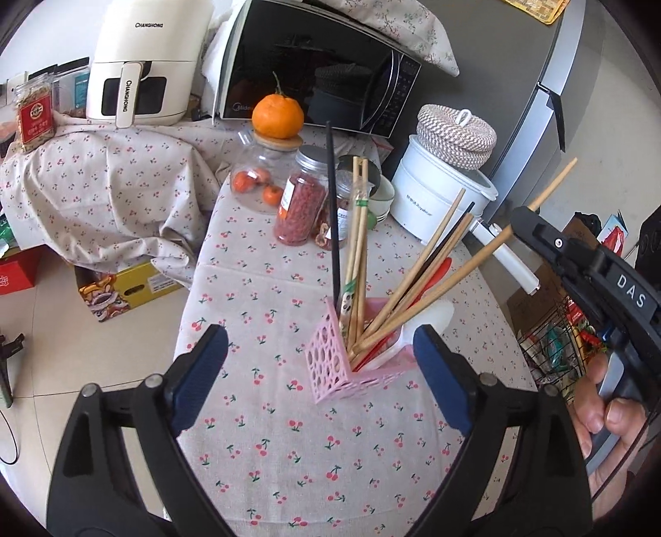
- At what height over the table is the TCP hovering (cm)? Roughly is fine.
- 15 centimeters.
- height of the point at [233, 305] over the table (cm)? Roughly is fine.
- 0 centimeters.
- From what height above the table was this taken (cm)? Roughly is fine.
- 26 centimeters.
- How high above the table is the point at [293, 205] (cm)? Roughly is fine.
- 7 centimeters.
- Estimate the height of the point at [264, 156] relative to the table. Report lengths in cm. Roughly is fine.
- 10 centimeters.
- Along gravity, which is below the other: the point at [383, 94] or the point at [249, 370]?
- The point at [249, 370].
